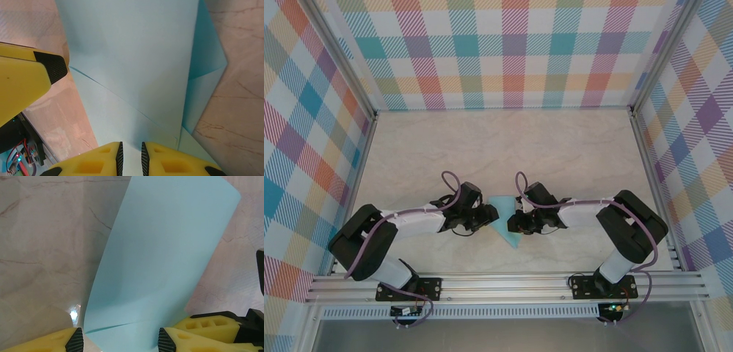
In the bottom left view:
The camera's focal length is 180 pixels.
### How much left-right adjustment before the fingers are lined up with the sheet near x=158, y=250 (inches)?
Around 1.0 inches to the right.

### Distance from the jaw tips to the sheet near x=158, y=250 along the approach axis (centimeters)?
Around 4.2 centimeters forward.

